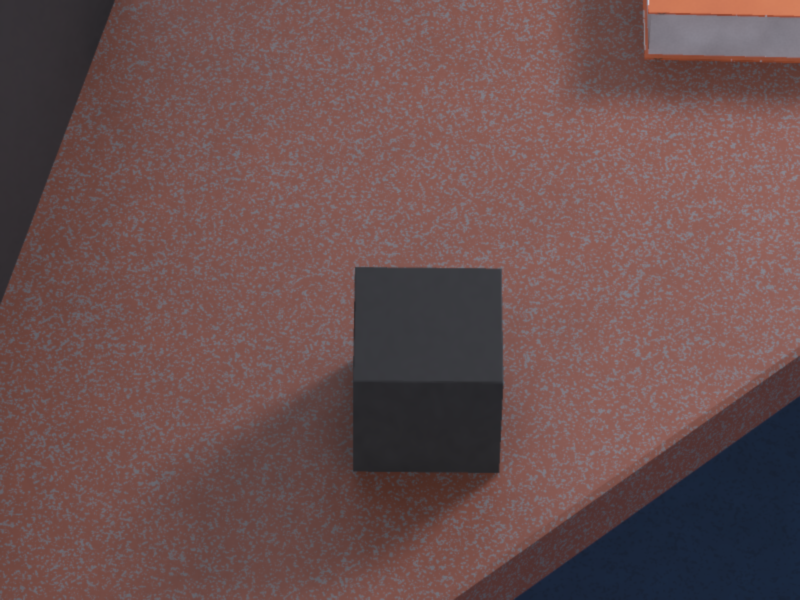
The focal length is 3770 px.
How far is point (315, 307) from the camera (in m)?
1.36
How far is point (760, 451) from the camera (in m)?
2.44
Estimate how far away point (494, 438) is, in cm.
129.9
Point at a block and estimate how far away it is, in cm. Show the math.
Position in the image: (427, 369)
Edge pixels: (427, 268), (427, 471)
Span in pixels = 471 - 268 = 203 px
Physical span ≈ 7.1 cm
Distance from the camera = focal length × physical span / span in pixels = 3770 × 7.1 / 203 = 131.9 cm
